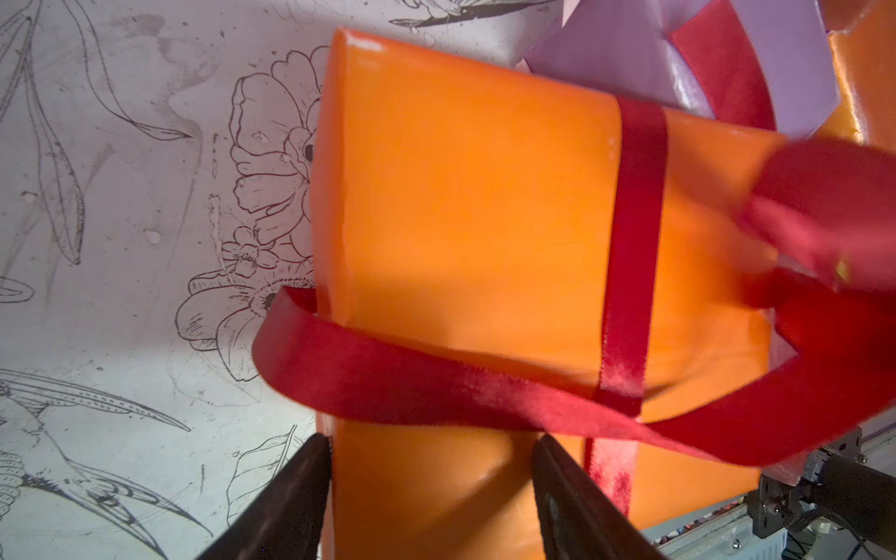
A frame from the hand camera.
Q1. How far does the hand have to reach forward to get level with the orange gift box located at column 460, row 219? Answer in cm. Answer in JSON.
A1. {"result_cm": 1.5}

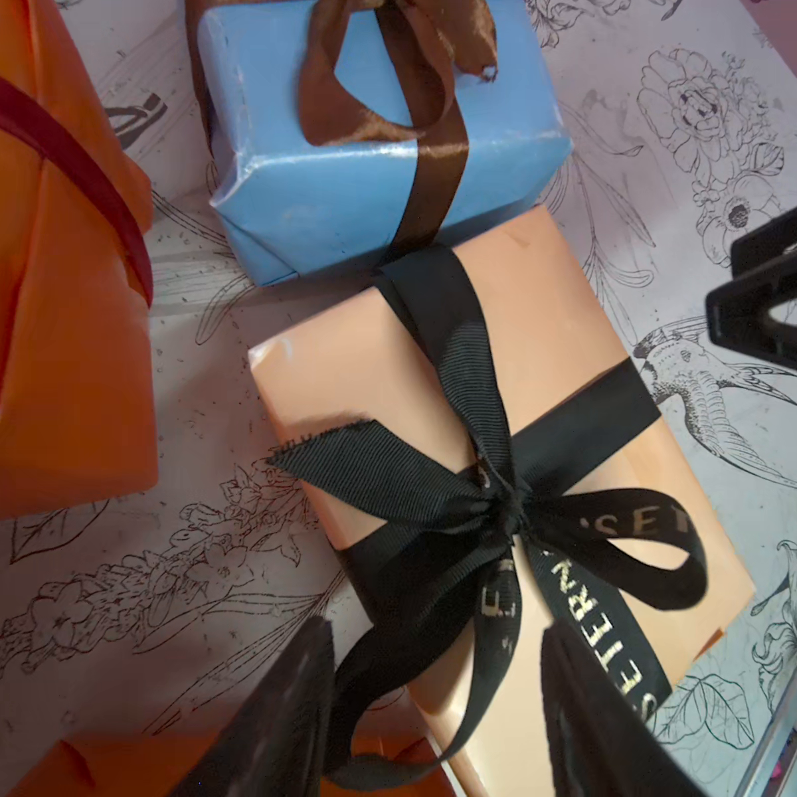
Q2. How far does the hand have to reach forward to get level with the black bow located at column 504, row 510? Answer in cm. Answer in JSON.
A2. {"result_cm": 4.5}

